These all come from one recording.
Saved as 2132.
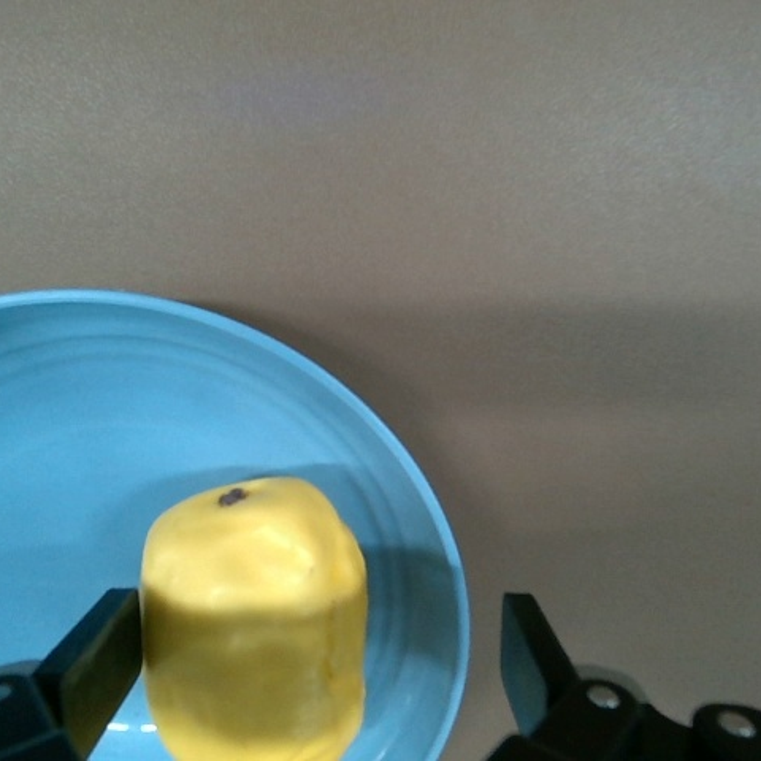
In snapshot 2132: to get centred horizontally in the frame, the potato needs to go right.
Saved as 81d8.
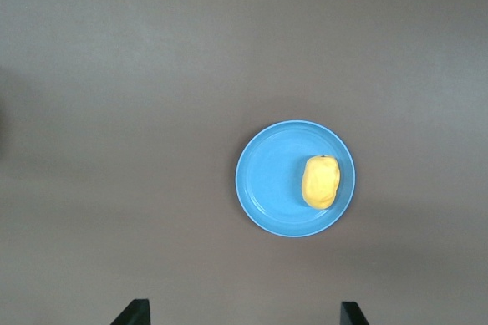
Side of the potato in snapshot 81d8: right.
